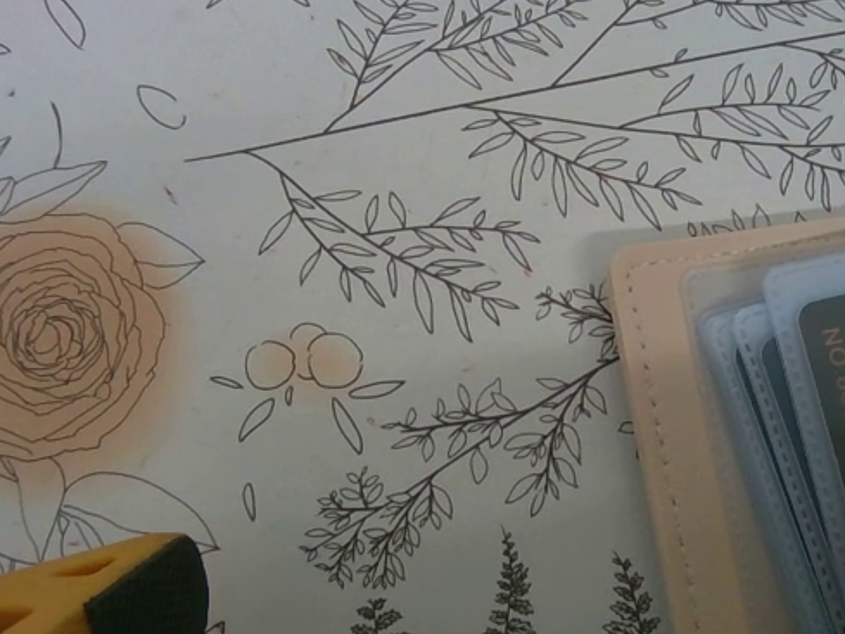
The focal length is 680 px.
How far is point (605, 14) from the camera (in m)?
0.122
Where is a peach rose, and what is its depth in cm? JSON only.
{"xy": [64, 318], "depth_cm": 11.2}
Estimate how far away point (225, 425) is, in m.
0.110
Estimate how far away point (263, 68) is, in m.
0.119
